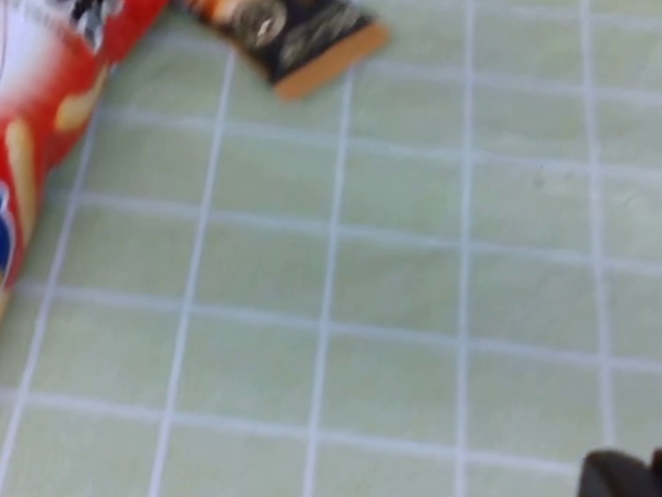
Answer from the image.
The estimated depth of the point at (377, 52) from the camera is 384mm.
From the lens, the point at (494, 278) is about 335mm away.
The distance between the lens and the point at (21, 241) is 295mm.
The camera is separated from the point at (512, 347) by 322mm.
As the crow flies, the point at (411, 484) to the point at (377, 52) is 181mm.
